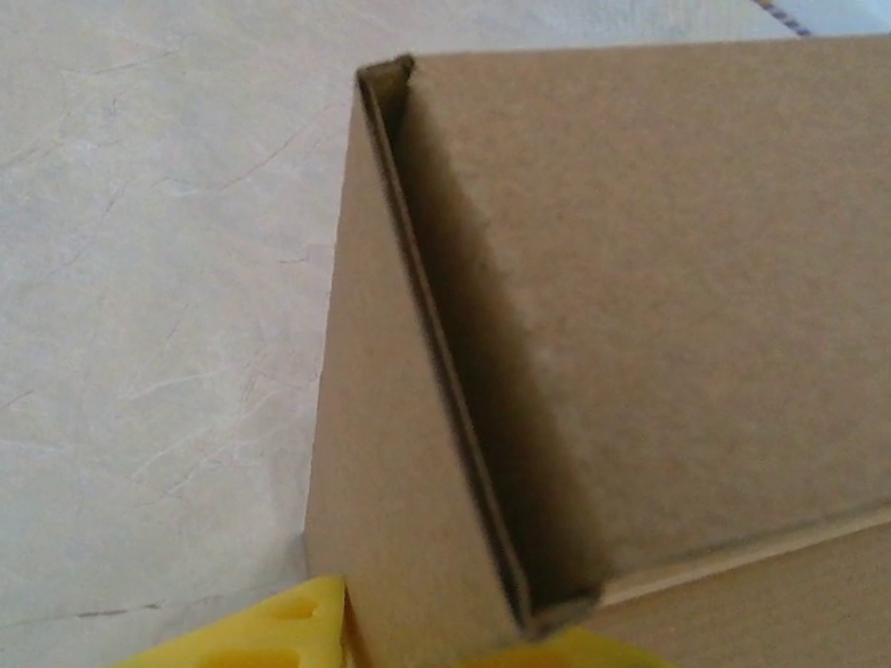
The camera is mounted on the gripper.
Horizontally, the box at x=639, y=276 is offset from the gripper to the right.
